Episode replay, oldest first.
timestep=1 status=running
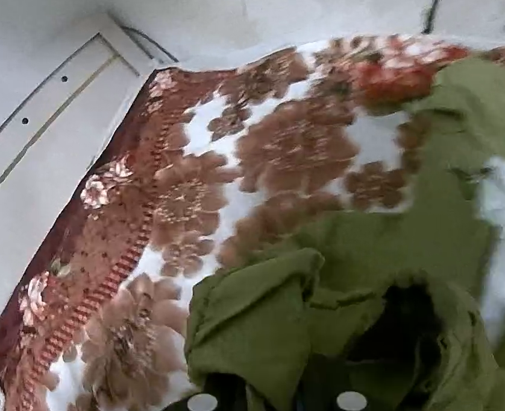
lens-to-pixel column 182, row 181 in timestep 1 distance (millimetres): 650
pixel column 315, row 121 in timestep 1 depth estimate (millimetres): 573
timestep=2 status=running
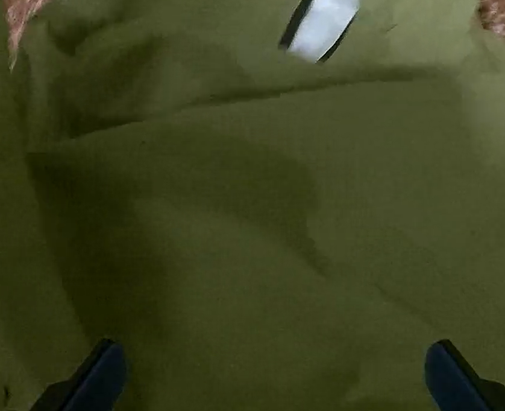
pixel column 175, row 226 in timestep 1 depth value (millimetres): 589
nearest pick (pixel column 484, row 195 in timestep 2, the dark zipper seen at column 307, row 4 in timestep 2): pixel column 484, row 195 in timestep 2
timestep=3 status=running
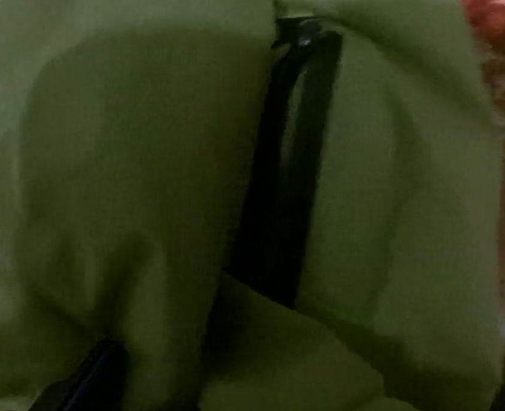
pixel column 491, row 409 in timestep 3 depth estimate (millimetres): 67
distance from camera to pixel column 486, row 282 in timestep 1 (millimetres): 314
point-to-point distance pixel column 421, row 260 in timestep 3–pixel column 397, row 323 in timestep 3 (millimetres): 19
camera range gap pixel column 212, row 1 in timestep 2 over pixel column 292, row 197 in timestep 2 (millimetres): 93
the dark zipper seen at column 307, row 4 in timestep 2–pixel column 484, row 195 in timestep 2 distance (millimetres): 207
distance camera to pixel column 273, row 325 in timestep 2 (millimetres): 173
